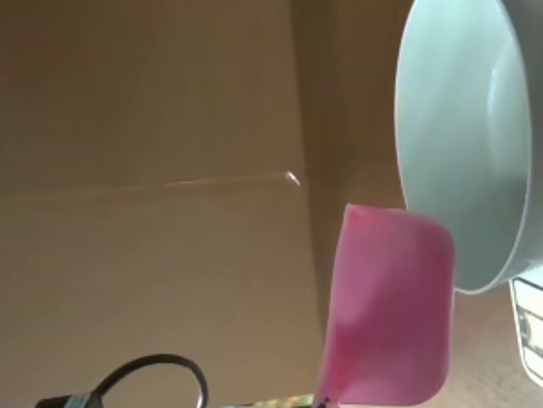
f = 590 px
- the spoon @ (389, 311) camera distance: 11 centimetres.
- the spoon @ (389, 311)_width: 2 centimetres.
